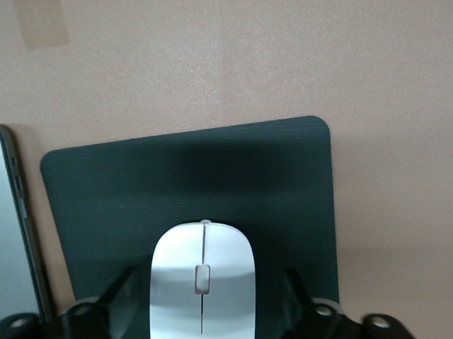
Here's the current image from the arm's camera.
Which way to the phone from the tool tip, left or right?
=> left
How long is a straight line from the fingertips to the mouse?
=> 0.020m
